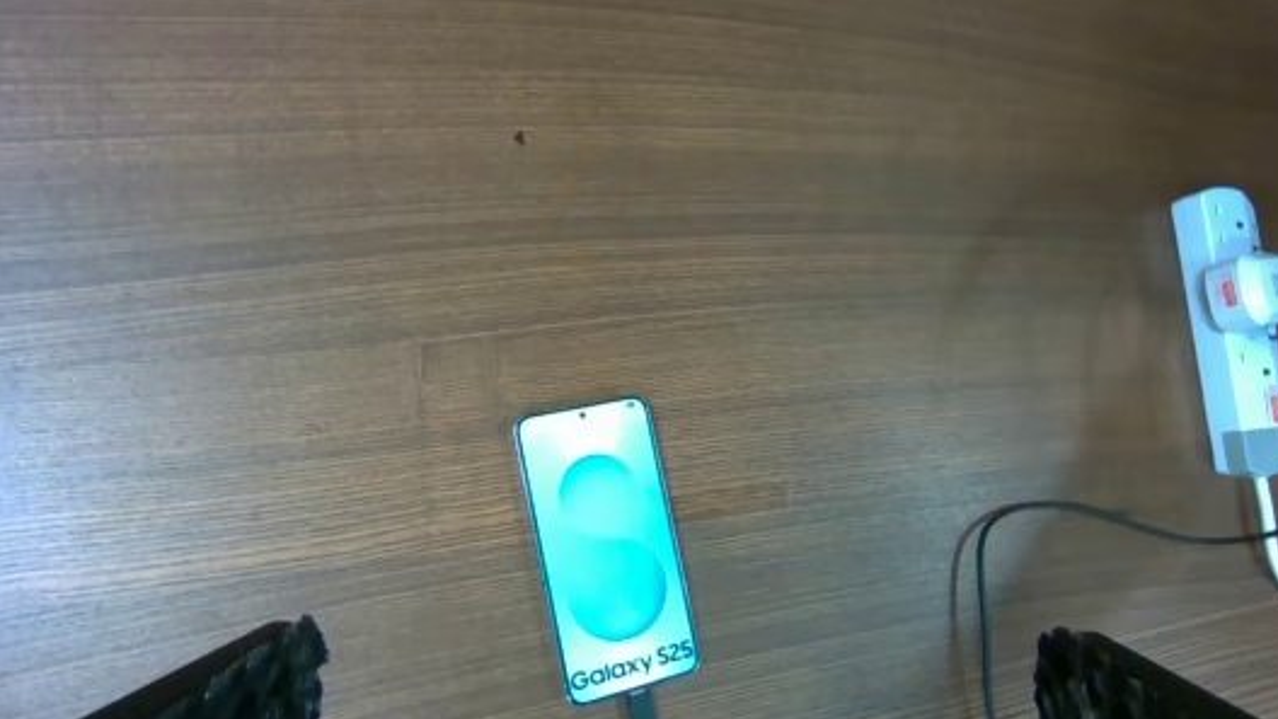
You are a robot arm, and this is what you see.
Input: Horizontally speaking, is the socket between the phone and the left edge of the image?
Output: No.
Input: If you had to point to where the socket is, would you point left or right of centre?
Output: Right.
